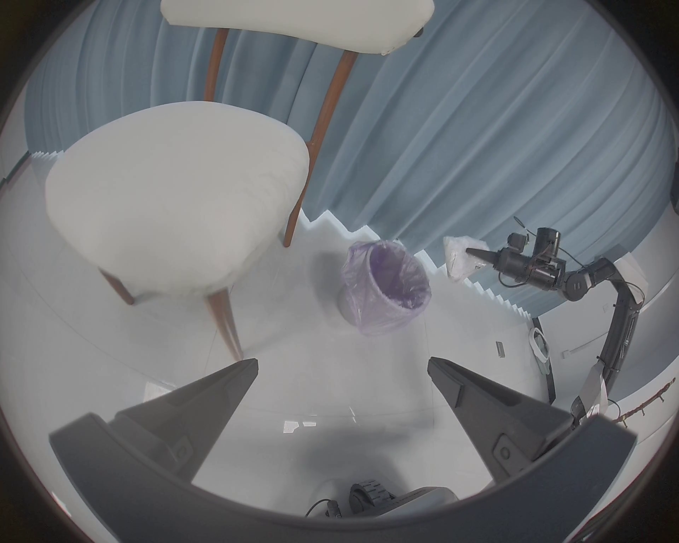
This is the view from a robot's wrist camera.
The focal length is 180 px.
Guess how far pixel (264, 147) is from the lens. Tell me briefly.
Approximately 207 mm.
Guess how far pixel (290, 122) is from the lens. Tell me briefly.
Approximately 446 mm.
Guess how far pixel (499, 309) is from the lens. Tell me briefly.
Approximately 1212 mm.
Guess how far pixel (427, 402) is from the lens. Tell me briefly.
Approximately 574 mm.
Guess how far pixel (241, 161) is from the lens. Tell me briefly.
Approximately 171 mm.
